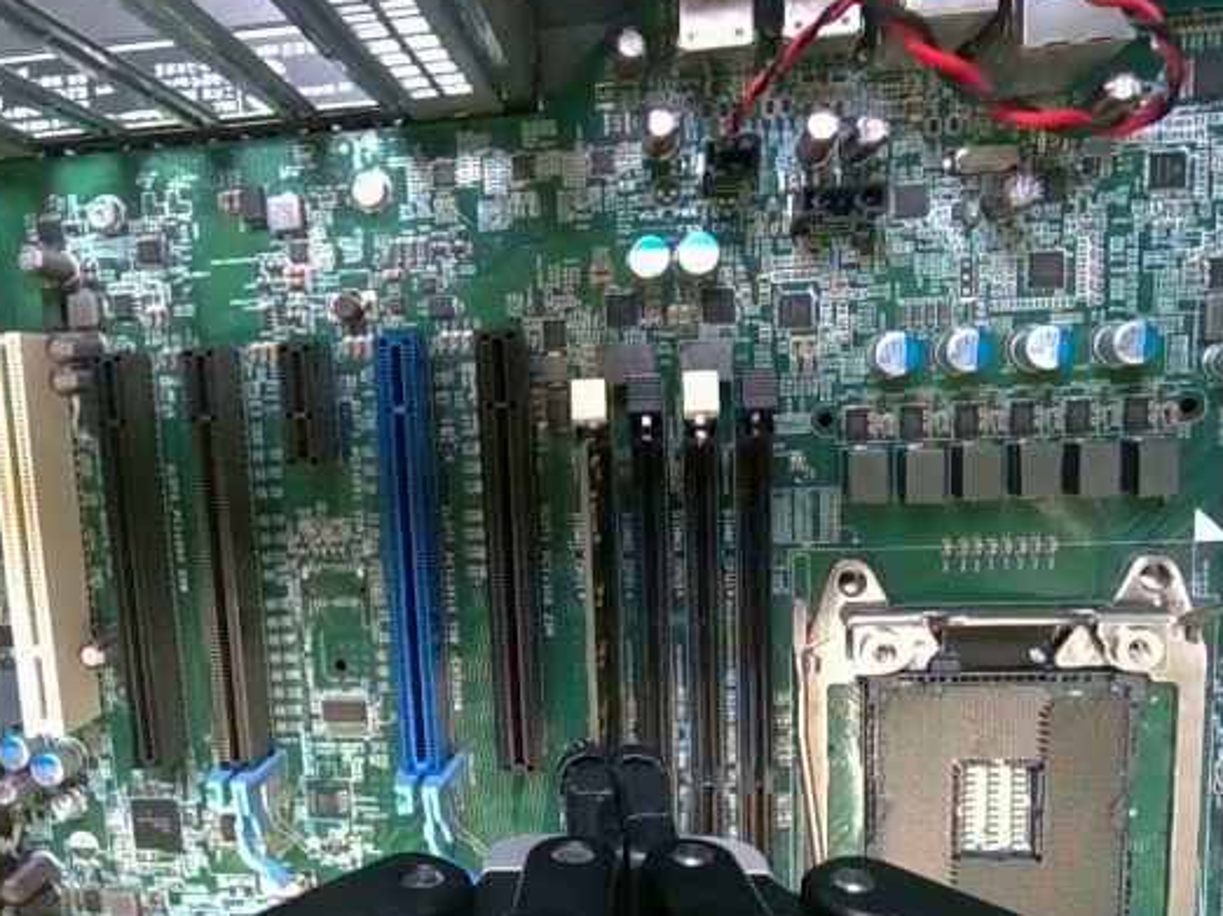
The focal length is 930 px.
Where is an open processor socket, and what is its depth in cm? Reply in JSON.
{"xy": [999, 776], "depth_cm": 18.4}
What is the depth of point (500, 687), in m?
0.189
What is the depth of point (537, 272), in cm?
18.5
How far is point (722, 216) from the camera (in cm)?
17.9
